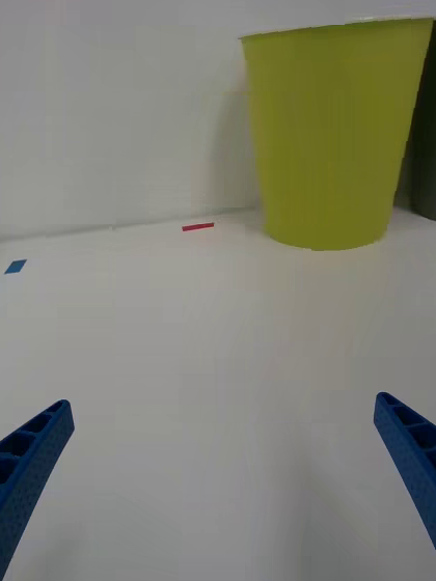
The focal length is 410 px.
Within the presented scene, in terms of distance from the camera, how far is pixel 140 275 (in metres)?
0.470

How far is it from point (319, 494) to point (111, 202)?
494 mm

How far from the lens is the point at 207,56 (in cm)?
52.1

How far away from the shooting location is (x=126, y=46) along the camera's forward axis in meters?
0.507

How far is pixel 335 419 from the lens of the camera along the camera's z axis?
0.262 m

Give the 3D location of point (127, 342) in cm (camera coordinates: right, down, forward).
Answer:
(-7.9, 4.6, 35.8)

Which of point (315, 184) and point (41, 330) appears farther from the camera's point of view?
point (315, 184)

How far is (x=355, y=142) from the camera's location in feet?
1.354

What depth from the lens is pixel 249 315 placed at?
1.234 ft

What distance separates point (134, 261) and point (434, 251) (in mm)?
351

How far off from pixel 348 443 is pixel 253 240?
0.325 meters

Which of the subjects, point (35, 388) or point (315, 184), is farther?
point (315, 184)

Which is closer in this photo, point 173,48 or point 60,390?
point 60,390

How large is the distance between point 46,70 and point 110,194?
0.557 feet

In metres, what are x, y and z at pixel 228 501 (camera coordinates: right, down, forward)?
(0.006, 0.115, 0.220)

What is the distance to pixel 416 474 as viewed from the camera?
0.114 meters

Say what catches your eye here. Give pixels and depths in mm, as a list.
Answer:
- light green bin [332,135]: 410 mm

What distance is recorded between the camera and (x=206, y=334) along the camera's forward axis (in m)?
0.358
